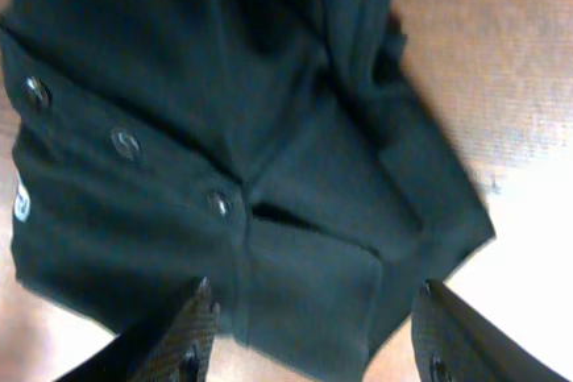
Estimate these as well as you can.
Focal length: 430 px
1. Can you tell me how I should move the hand, sideways, vertically and forward or back, to get to the black cloth @ (x=220, y=99)? In inches, please. Number only. Count right and up and forward as positive.
(-2, +0, +4)
